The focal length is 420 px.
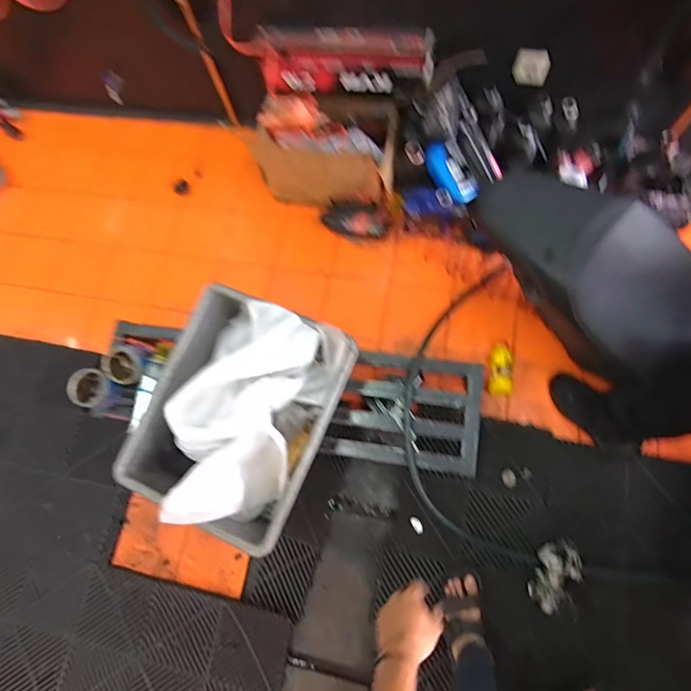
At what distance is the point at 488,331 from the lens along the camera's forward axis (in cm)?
126.9

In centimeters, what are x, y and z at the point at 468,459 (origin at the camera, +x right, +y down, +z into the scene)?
(29.0, 27.1, 100.0)

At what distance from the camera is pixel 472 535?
1115mm

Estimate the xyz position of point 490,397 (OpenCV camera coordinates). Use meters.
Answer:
(0.409, 0.148, 1.193)

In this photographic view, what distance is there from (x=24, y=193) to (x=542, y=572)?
2.04m

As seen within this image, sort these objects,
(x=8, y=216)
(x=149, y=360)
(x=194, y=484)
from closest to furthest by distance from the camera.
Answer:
(x=194, y=484) < (x=149, y=360) < (x=8, y=216)

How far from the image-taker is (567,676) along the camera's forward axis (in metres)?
0.97

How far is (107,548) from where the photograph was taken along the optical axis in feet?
4.22

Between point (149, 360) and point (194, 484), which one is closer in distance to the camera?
point (194, 484)

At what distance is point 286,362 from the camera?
1.00 m

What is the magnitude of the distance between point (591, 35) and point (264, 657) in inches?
73.21

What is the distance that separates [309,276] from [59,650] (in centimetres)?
129.6

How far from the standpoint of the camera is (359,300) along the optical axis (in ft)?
4.44

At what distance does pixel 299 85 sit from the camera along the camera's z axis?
124.9cm

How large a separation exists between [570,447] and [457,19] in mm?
1162

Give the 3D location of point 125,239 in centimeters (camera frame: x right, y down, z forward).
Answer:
(-76.9, -36.9, 147.6)

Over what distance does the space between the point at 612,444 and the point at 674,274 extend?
0.44 meters

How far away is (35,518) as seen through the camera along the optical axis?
127.9cm

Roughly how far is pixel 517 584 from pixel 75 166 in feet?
6.44

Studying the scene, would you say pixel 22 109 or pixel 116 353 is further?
pixel 22 109

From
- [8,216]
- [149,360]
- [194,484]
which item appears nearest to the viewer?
[194,484]

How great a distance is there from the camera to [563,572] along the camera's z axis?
101.7 cm

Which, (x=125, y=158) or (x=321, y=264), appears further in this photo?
(x=125, y=158)
